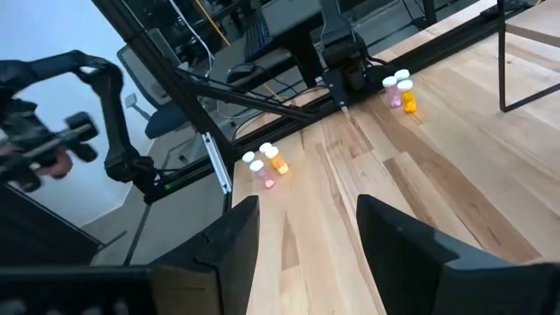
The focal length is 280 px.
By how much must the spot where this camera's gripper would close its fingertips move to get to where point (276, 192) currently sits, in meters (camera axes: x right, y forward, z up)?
(-0.031, 0.464, -0.051)

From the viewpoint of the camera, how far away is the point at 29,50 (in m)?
2.308

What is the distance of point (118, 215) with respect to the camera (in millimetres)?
2873

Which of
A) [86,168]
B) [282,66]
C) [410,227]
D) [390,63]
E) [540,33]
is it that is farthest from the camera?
[86,168]

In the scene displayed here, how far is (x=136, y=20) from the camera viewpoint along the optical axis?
0.537 m

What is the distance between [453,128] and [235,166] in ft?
1.578

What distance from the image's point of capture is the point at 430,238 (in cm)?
7.1

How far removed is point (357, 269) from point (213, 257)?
36.1 cm

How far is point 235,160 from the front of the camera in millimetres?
733

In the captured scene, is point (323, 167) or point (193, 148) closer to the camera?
point (323, 167)

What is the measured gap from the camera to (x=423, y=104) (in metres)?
0.555

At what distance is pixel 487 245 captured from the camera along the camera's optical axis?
12.86 inches

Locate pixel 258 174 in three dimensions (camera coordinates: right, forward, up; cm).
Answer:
(-5.6, 57.9, -3.5)

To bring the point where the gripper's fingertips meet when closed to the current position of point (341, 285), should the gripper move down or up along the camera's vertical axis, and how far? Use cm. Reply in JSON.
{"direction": "down", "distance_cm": 15.0}

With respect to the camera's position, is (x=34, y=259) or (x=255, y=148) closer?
(x=255, y=148)

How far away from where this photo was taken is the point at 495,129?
43.6 centimetres

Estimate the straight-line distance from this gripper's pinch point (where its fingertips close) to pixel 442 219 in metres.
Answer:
0.336

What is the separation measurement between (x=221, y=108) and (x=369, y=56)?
0.378 metres

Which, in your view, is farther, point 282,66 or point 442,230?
point 282,66

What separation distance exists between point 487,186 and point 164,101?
112.12 inches

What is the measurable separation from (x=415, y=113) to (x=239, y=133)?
1.550ft

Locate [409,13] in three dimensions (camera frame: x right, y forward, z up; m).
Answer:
(1.296, 2.956, 1.510)

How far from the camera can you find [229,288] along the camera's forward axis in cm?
6.6

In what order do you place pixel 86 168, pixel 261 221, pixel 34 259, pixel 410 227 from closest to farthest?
pixel 410 227 → pixel 261 221 → pixel 34 259 → pixel 86 168

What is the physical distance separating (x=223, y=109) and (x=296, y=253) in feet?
1.408

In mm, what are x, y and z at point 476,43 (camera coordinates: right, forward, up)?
(419, 620, 252)

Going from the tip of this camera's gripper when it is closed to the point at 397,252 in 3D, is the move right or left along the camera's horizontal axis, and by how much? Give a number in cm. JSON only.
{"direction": "right", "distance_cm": 1.9}
